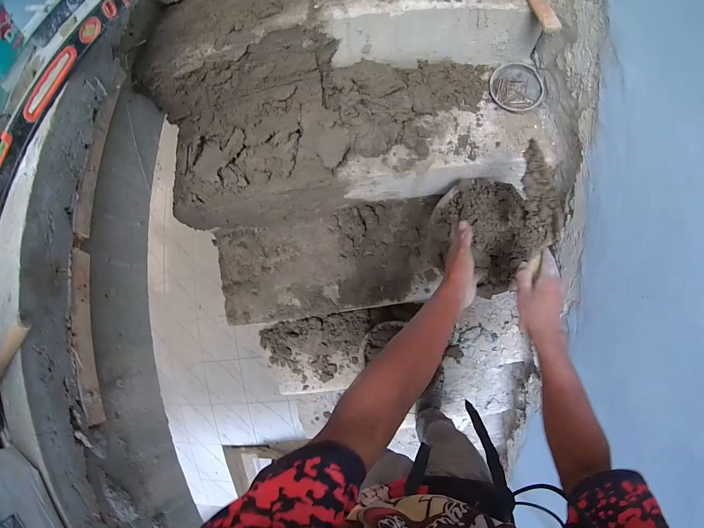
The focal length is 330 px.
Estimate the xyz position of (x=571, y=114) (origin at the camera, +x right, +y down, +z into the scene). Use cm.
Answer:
(43.0, -31.4, 50.5)

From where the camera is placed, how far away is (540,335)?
1.313ft

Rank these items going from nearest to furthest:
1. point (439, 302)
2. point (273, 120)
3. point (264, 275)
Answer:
point (439, 302) < point (273, 120) < point (264, 275)

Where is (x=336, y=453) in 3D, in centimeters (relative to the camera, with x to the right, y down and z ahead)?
(-2.0, 16.6, 25.6)

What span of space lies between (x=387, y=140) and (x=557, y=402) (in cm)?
55.2

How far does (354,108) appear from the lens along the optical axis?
60.5cm

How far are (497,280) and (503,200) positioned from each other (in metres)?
0.17

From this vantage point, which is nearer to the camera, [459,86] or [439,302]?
[439,302]

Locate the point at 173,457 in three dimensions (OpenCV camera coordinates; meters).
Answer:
(-0.374, 0.368, 0.496)

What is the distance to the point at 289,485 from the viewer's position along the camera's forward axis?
0.729ft

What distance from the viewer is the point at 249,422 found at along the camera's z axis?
3.19 m

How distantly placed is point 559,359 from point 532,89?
0.59m

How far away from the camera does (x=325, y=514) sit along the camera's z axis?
0.691ft

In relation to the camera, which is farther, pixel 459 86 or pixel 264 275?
pixel 264 275

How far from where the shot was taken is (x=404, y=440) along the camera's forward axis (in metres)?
1.35

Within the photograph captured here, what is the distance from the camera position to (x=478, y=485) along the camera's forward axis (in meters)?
0.44

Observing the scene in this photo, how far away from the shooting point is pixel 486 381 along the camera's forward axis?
3.878 ft

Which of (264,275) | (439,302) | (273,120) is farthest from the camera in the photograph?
(264,275)

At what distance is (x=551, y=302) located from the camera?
400 mm

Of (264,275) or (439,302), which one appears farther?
(264,275)

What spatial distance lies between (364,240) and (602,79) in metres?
0.67

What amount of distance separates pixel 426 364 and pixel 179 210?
0.63 metres

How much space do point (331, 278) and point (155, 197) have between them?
3.52 meters
